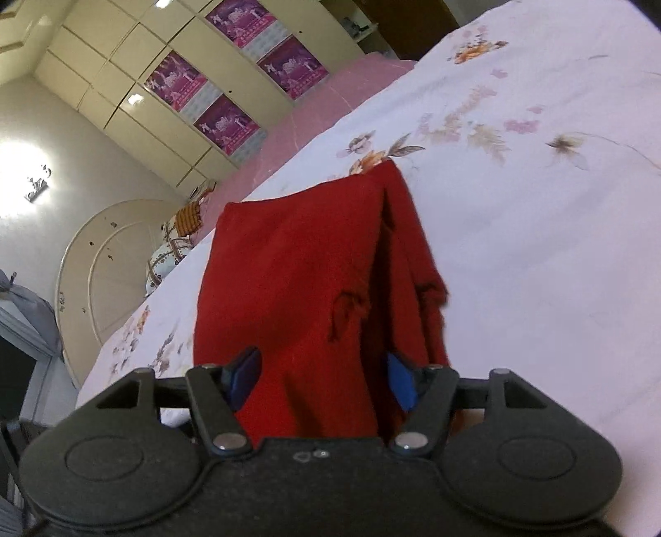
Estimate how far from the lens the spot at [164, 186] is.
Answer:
Somewhere near 2.42 m.
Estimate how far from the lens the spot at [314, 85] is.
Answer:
It's about 2.14 m away.
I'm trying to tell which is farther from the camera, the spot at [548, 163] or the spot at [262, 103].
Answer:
the spot at [262, 103]
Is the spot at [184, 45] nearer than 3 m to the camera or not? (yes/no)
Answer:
yes
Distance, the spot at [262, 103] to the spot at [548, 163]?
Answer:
Close to 2.53 m.
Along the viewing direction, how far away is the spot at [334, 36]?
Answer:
The camera is 1.87 m from the spot at [334, 36].
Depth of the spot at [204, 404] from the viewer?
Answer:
Roughly 0.07 m from the viewpoint.
